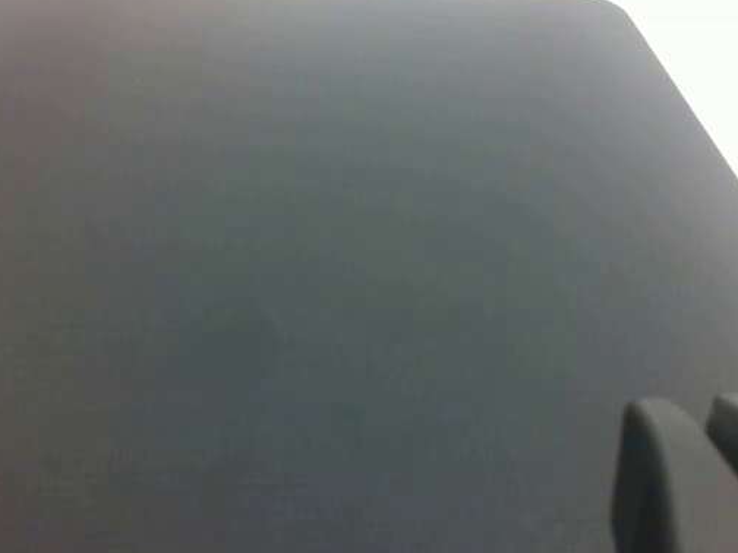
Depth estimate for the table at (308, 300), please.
0.302 m
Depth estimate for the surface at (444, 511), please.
0.246 m
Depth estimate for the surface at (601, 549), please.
0.248 m
